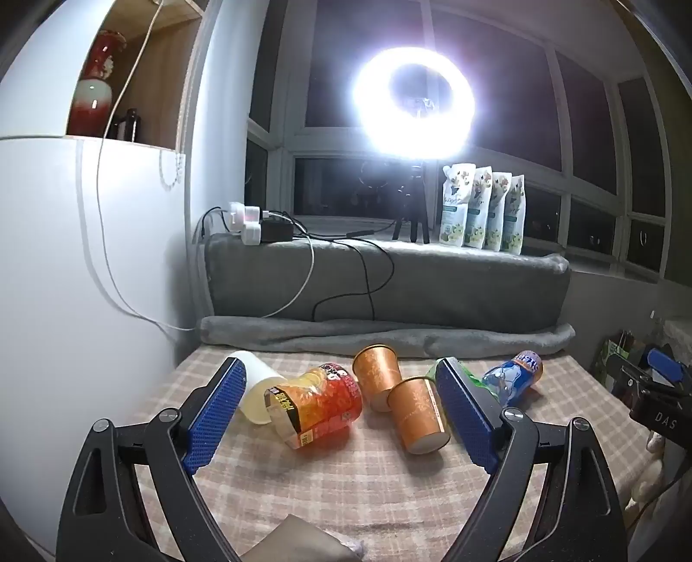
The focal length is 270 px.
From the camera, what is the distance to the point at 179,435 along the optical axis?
0.203 feet

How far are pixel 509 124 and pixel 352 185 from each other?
96.8 centimetres

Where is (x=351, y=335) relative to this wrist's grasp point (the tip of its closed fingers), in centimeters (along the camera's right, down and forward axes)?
(2.0, 5.5, 36.5)

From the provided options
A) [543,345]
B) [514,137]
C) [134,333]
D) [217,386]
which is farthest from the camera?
[514,137]

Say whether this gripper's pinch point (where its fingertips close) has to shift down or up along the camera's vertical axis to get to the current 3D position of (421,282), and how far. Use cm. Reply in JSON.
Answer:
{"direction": "up", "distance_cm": 4.5}

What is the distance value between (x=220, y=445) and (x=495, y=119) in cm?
164.9

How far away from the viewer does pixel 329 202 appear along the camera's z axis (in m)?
1.260

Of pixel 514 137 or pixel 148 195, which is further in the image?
pixel 514 137

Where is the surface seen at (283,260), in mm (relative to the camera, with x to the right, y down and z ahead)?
(-109, -52, 499)

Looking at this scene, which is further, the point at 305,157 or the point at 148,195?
the point at 305,157

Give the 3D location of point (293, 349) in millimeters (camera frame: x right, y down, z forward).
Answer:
(-90, 115, 485)

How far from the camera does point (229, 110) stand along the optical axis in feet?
1.857

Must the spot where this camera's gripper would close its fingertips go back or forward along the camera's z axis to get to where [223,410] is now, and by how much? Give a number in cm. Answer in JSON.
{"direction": "back", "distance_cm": 4.3}

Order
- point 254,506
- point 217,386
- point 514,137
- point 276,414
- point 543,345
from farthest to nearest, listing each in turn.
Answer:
point 514,137 > point 543,345 > point 276,414 > point 254,506 > point 217,386

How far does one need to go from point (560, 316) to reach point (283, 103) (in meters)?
1.365

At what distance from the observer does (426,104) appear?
50.3cm

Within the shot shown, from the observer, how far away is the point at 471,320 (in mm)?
513

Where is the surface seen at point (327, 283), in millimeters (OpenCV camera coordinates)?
(-26, -7, 506)

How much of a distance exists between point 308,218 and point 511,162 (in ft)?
3.683

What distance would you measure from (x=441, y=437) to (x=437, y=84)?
2.352 ft

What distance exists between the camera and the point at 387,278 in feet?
1.629

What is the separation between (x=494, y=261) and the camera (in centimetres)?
47.8

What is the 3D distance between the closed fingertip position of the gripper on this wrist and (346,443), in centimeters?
22.5

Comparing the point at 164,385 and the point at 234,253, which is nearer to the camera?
the point at 164,385

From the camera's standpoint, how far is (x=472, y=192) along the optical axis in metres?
0.631

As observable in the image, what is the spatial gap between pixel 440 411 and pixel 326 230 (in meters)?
1.080

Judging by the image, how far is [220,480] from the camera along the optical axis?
21.1 cm
